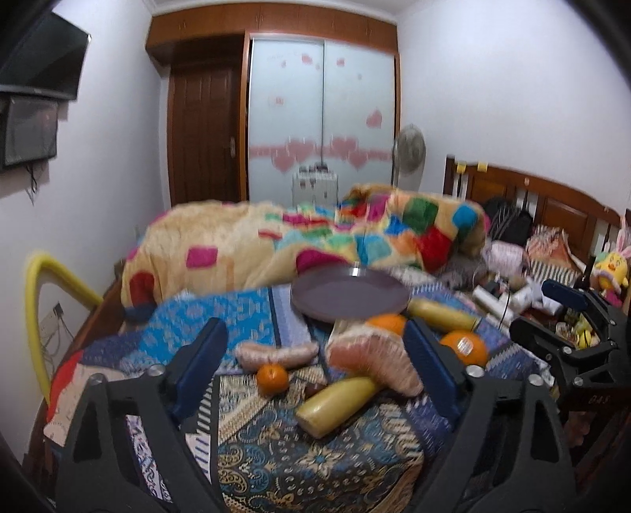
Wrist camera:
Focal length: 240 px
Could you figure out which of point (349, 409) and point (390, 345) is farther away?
Point (390, 345).
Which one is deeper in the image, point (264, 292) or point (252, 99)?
Point (252, 99).
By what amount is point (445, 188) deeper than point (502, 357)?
142.6 centimetres.
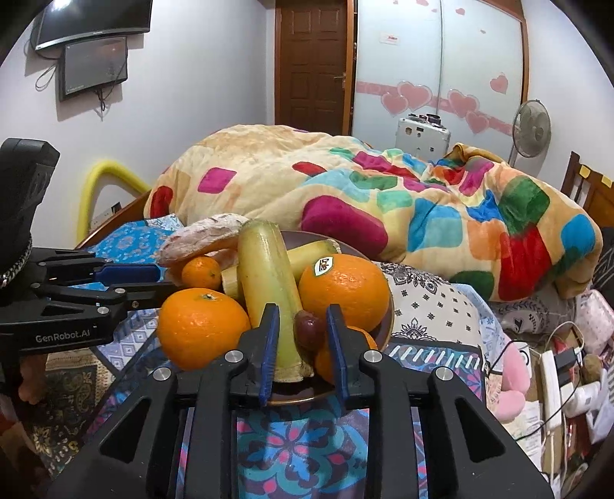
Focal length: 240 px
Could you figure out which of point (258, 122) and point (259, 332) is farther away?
Point (258, 122).
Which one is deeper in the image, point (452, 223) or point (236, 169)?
Point (236, 169).
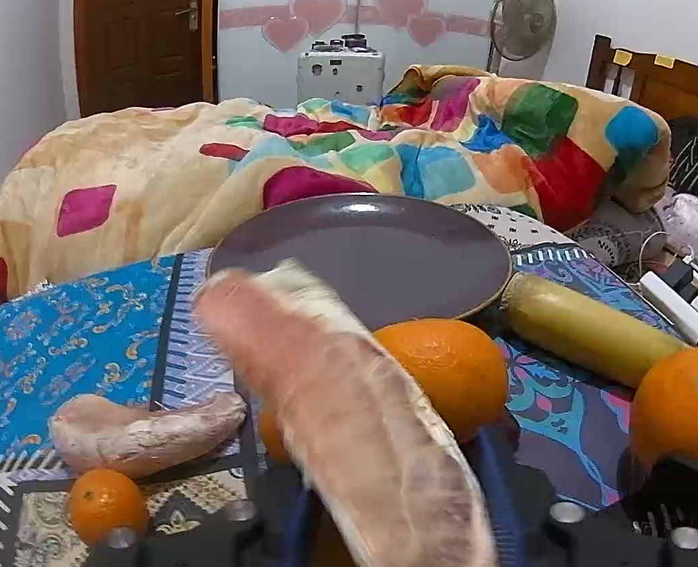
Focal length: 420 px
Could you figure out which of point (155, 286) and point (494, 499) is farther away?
Point (155, 286).
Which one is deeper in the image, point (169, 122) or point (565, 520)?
Point (169, 122).
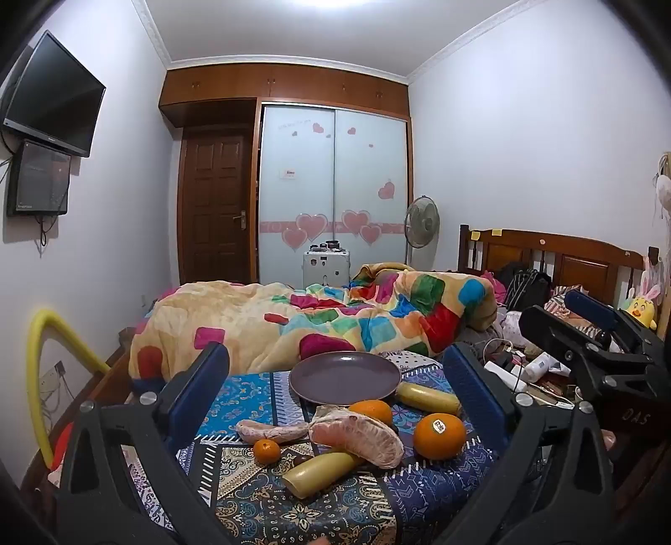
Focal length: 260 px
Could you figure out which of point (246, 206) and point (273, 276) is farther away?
Point (246, 206).
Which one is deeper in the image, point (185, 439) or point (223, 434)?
Point (223, 434).
